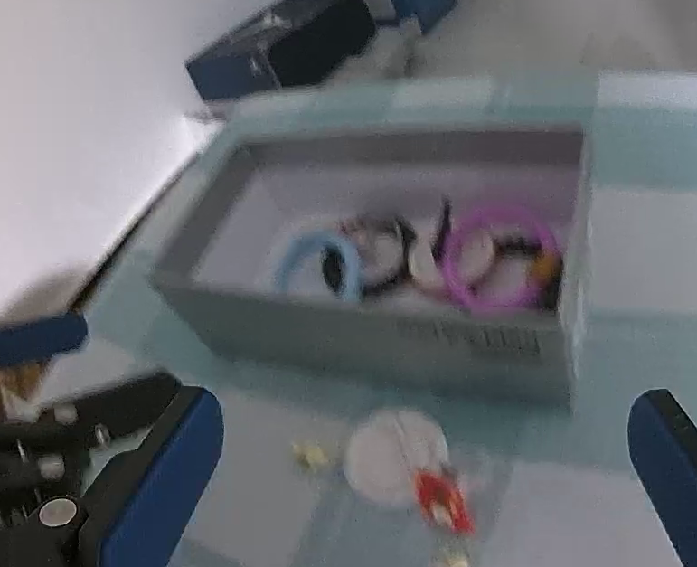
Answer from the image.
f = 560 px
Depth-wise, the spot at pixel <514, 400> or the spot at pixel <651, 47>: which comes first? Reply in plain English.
the spot at pixel <514, 400>
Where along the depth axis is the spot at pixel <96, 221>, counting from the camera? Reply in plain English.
I'd estimate 1044 mm.
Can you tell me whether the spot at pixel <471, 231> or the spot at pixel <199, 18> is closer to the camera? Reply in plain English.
That's the spot at pixel <471, 231>.
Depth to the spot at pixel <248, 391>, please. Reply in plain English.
It's 263 mm away.
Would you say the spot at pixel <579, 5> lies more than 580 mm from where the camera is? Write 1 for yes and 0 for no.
1
